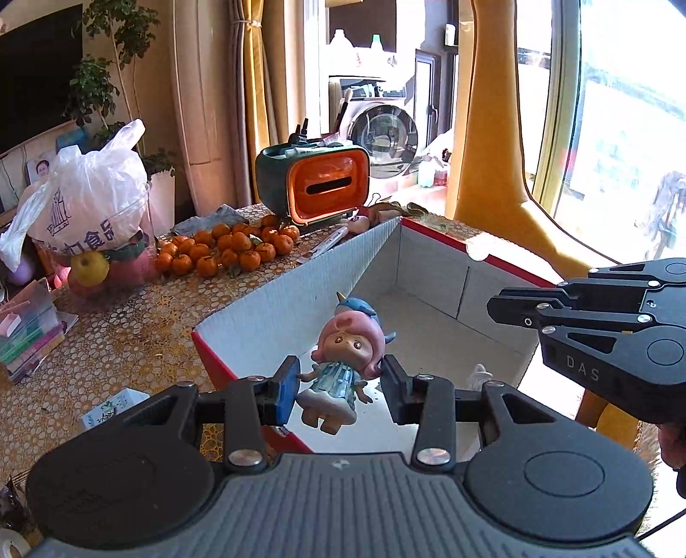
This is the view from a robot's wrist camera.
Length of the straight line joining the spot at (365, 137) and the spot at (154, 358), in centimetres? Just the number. 171.2
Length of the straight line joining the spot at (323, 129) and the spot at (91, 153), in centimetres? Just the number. 139.2
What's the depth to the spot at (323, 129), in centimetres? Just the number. 155.2
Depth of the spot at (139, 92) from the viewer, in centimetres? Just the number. 116.5
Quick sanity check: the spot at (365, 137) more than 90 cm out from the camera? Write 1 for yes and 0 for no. 1
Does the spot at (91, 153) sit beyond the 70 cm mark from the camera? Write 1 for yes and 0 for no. 0
